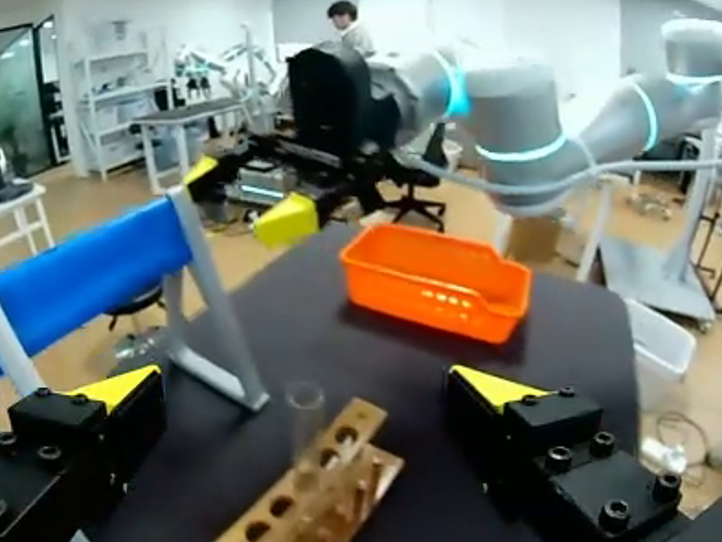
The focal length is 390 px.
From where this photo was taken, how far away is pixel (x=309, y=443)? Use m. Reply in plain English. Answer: Pixel (x=309, y=443) is at a depth of 0.241 metres.
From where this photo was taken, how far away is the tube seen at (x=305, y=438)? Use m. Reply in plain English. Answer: The tube seen at (x=305, y=438) is at a depth of 0.235 metres.
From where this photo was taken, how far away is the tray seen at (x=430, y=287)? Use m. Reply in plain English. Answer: The tray seen at (x=430, y=287) is at a depth of 0.549 metres.
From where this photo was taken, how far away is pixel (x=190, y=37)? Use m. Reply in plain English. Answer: Pixel (x=190, y=37) is at a depth of 4.330 metres.
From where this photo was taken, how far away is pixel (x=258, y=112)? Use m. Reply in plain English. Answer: Pixel (x=258, y=112) is at a depth of 2.757 metres.
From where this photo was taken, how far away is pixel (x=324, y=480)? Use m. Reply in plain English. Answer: Pixel (x=324, y=480) is at a depth of 0.293 metres.
